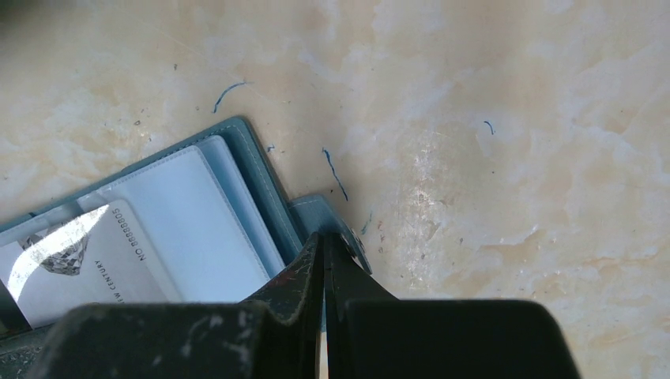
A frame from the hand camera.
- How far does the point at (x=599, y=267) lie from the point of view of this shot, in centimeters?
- 15.3 cm
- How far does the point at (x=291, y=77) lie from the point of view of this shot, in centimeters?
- 13.7 cm
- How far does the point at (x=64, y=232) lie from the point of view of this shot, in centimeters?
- 14.4 cm
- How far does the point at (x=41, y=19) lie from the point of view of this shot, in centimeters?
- 13.4 cm
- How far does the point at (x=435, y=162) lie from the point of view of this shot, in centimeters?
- 14.4 cm
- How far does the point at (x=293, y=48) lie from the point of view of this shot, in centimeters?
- 13.4 cm
